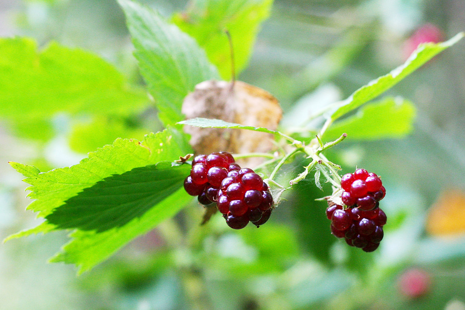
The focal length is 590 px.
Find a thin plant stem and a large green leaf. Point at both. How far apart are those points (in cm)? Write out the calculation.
Thin plant stem: pixel (253, 155), depth: about 19.9 cm
Large green leaf: pixel (92, 178), depth: about 18.0 cm
Difference in the image plane: about 5.0 cm
Depth difference = 19.9 - 18.0 = 1.9 cm
Total distance = sqrt(difference in the image plane^2 + depth difference^2) = sqrt(5.0^2 + 1.9^2) = 5.3 cm
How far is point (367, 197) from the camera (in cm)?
16.3
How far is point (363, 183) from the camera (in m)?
0.163
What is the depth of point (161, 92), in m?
0.216
